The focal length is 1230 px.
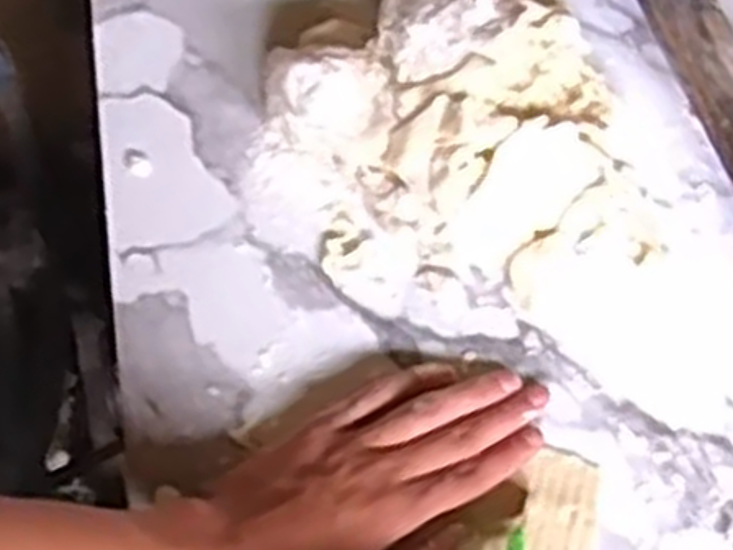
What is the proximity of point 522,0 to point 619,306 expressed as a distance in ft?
0.523

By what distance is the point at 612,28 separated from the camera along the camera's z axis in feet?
2.142

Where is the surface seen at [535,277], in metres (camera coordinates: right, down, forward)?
(0.086, 0.001, 0.622)

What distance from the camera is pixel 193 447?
2.005 ft

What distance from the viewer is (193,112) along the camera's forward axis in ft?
2.140

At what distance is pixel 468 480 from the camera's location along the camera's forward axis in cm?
58.6

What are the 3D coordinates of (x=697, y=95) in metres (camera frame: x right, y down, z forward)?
(0.165, -0.089, 0.612)

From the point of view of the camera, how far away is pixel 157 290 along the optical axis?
63.1cm

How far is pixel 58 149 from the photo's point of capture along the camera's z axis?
2.908 feet

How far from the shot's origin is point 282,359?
2.036 feet

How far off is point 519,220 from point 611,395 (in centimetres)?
9.9

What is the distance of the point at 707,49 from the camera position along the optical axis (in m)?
0.608

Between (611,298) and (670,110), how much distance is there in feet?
0.339

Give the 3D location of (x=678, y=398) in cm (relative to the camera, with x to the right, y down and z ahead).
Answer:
(15.6, 6.2, 60.9)

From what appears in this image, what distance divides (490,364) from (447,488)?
70 millimetres

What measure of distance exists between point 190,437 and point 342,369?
8.3 centimetres

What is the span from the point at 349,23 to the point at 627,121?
0.151 meters

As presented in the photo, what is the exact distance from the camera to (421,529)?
1.884 ft
